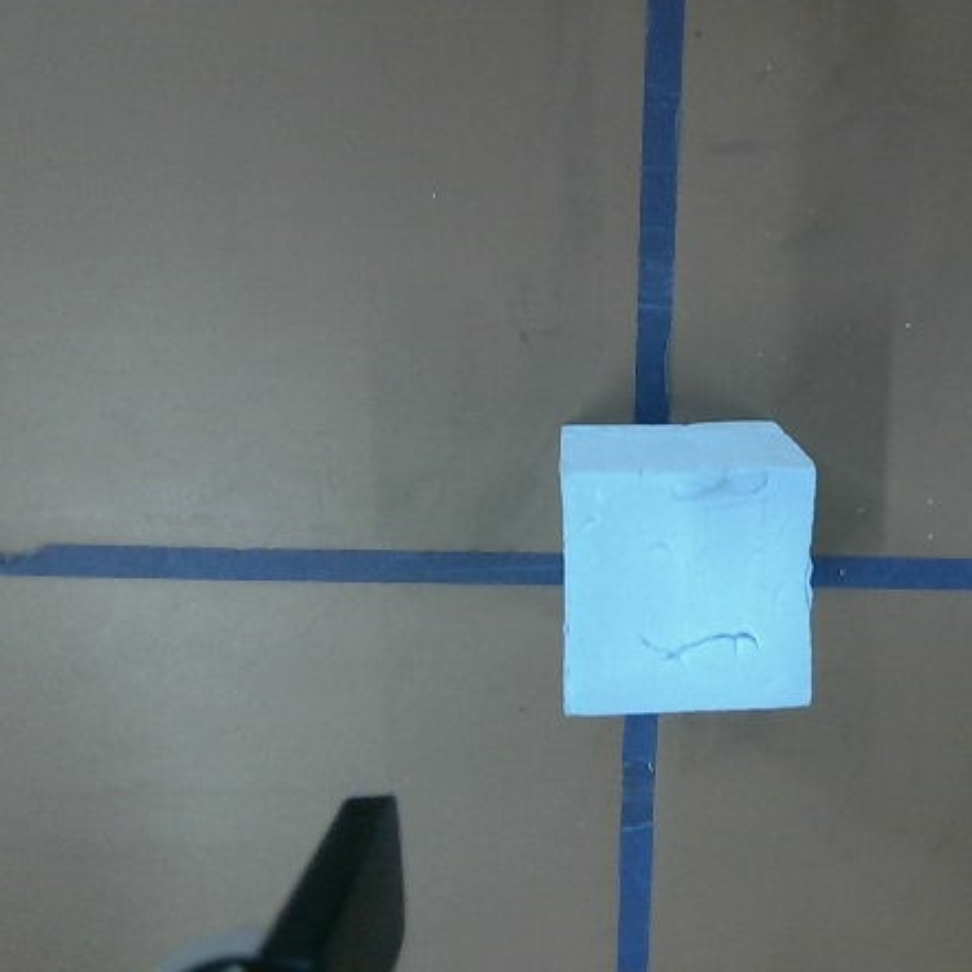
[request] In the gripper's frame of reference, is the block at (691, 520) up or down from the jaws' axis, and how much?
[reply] Up by 3 centimetres.
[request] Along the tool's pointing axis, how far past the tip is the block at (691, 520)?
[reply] Around 8 centimetres.
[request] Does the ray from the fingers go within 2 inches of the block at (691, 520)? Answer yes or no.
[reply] Yes.
